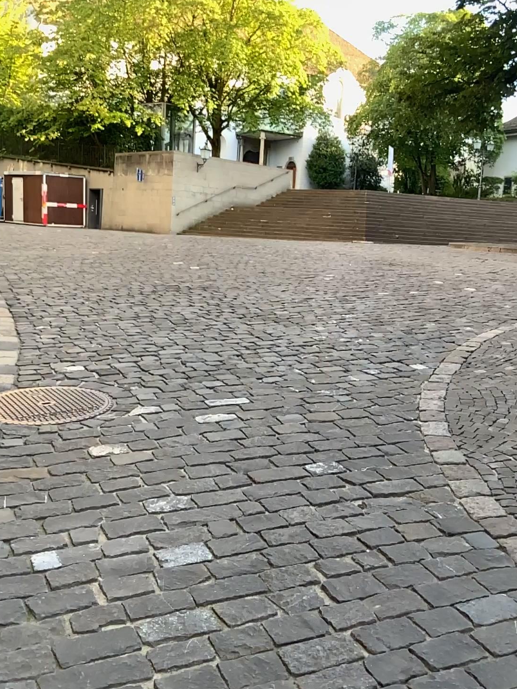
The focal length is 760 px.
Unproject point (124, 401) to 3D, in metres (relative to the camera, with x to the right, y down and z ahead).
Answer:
(-0.79, 0.34, 4.50)

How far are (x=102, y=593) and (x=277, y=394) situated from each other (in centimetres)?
245

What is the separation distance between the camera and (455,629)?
2371 millimetres

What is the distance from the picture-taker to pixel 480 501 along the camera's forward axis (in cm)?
331

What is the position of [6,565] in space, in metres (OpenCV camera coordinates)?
(-0.85, 0.75, 2.62)

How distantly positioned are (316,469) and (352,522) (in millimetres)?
571

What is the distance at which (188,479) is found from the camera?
3428 millimetres

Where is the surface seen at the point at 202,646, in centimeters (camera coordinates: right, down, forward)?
(-16, 88, 222)

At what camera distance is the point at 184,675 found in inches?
82.4

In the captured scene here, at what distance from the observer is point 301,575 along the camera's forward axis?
8.69 ft

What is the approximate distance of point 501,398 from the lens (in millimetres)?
4776

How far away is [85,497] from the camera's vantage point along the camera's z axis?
3.19 m

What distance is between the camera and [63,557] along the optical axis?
106 inches

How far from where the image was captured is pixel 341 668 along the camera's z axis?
215 centimetres
